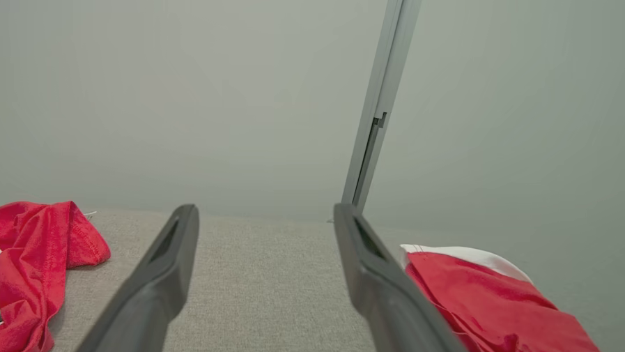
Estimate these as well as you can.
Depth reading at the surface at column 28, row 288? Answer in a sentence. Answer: That's 229 millimetres.
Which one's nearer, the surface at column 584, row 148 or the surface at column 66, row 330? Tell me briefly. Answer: The surface at column 66, row 330.
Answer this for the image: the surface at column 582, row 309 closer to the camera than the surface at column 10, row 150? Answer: yes
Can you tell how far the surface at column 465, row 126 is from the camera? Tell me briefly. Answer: Looks like 825 millimetres.
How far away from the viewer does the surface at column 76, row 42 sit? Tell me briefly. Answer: Close to 577 millimetres.
